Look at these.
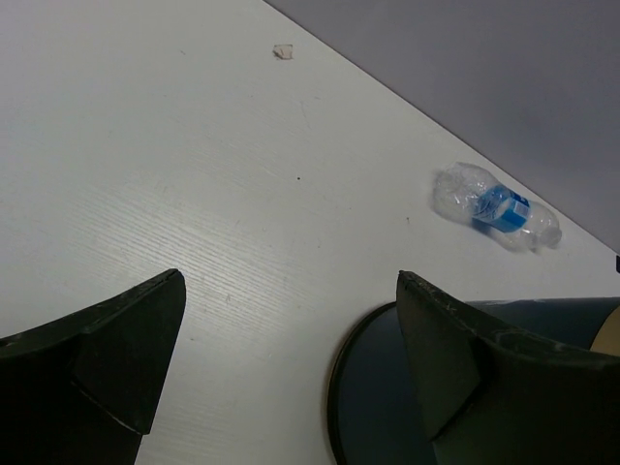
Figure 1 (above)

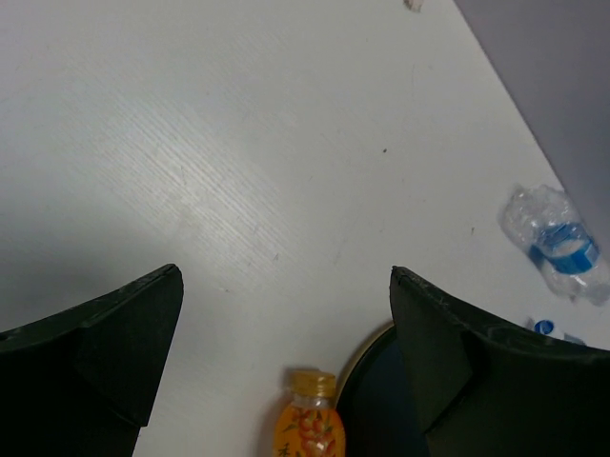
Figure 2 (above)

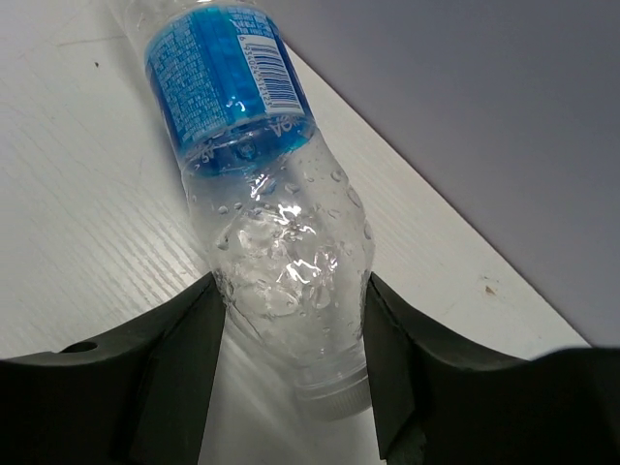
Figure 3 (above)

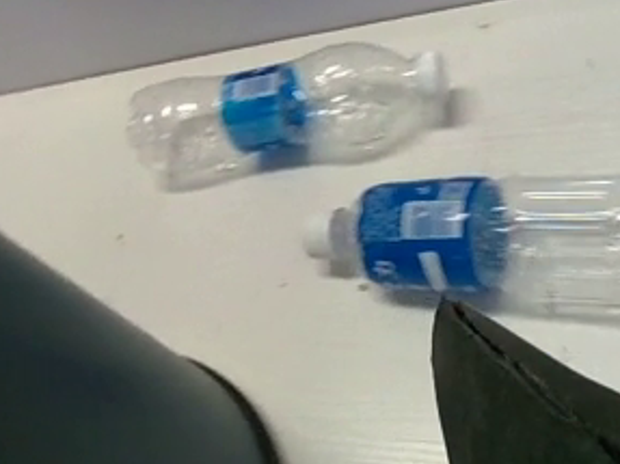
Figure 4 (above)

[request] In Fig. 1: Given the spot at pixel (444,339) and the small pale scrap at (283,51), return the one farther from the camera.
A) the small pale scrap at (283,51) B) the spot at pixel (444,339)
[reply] A
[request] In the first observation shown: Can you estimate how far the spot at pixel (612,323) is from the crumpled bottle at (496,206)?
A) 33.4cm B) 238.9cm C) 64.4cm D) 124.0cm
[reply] A
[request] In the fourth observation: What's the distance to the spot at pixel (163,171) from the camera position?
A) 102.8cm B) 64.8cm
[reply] B
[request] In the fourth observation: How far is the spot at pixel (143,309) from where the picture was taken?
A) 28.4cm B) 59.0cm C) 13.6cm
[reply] B
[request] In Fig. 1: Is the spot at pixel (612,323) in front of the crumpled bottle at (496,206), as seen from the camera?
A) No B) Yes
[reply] B
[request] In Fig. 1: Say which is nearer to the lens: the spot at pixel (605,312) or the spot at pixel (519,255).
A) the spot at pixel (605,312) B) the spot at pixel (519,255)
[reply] A
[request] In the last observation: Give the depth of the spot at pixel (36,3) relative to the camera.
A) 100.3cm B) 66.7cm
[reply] B
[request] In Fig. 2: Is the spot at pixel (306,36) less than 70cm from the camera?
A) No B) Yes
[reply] B
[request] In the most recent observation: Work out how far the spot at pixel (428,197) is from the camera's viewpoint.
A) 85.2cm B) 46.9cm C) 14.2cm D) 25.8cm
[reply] B
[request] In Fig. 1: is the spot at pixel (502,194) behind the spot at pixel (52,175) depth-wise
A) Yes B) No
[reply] A
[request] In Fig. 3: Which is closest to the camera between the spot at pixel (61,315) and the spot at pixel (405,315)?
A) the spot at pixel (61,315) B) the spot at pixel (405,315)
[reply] B
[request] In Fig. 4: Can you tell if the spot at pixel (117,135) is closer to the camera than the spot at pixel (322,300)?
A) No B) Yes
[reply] A
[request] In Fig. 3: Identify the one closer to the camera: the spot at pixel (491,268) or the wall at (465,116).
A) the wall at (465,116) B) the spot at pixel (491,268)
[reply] A
